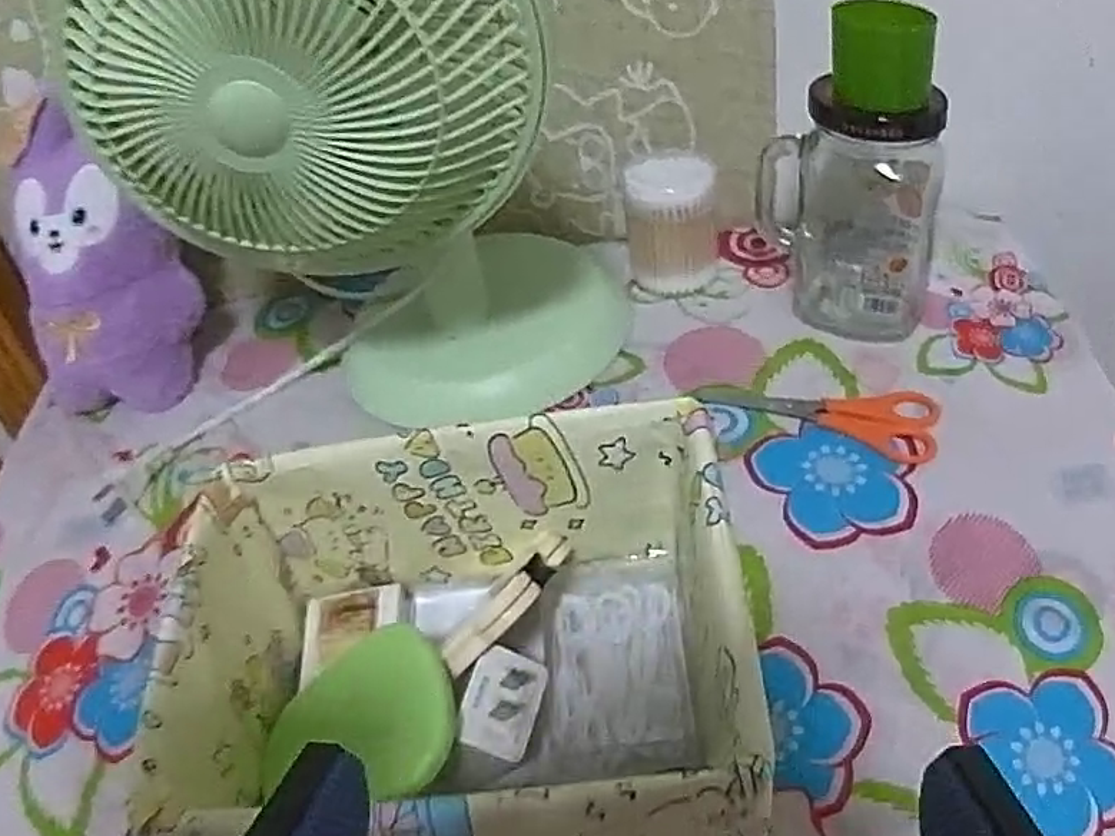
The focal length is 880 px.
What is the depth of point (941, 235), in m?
0.553
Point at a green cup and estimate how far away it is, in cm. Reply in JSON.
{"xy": [882, 40], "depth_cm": 35.6}
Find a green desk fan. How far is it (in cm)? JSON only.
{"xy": [302, 15], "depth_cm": 24.9}
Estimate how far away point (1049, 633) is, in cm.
35.3
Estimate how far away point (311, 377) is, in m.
0.511
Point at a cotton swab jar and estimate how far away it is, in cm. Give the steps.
Pixel: (667, 189)
Opposite edges: (627, 224), (714, 224)
Span in the image = 714 - 627 = 87 px
Real span ≈ 5.1 cm
Depth = focal length * real span / span in the image = 880 * 5.1 / 87 = 51.6 cm
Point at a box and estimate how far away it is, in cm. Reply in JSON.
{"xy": [445, 506], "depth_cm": 34.2}
